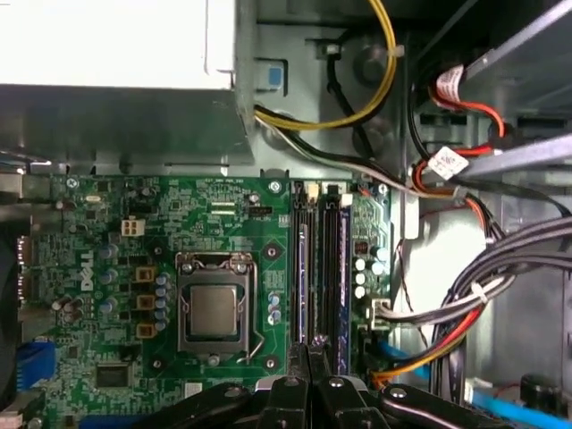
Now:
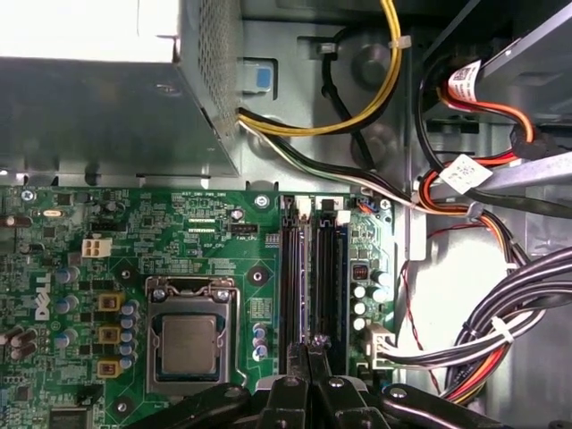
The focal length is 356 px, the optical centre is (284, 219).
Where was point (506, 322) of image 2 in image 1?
[483, 286]
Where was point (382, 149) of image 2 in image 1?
[380, 139]
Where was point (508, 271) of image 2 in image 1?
[487, 244]
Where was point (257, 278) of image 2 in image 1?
[272, 253]
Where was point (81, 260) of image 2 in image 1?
[120, 239]
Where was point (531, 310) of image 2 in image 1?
[503, 276]
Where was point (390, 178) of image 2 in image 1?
[387, 165]
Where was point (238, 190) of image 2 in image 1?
[254, 177]
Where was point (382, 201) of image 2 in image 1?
[380, 186]
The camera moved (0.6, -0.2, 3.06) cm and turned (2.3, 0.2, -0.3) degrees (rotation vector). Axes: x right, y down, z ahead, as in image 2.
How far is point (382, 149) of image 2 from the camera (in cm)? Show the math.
Same point in image 1: (380, 139)
Lens distortion: small
Corrected for the turn = (380, 139) rotated by (-2.3, -0.2, 0.3) degrees = (378, 154)
Shift in y = 154 - 149 = 5 px, too small to triangulate
Depth by eye ≈ 22.2 cm
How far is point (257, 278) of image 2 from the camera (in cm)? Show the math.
Same point in image 1: (272, 253)
Lens distortion: small
Corrected for the turn = (272, 253) rotated by (-2.3, -0.2, 0.3) degrees = (270, 267)
Shift in x = 270 - 257 = 13 px
Pixels from centre = 270 - 284 = -14 px
Depth = (focal length × move right - pixels from centre × move ahead) / shift = (356 × 0.6 - (-14) × 3.06) / 13 = (213.6 - (-42.84)) / 13 = 256.44 / 13 = 19.7 cm
